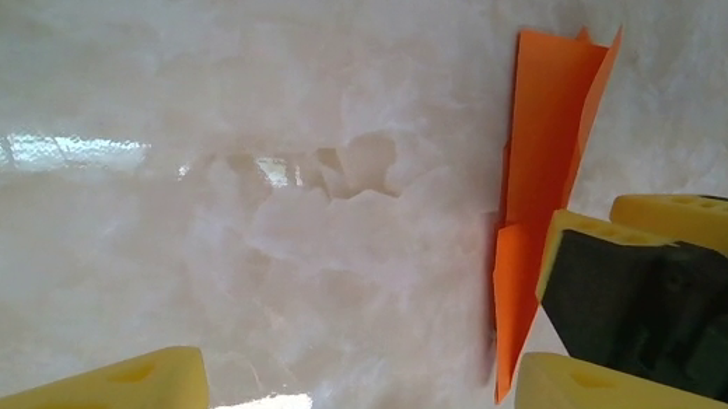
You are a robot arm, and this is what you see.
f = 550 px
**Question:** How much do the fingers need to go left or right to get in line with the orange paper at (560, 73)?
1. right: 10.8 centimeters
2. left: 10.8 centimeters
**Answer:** 1

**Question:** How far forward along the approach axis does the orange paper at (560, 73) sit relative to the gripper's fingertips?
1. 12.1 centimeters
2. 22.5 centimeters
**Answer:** 2

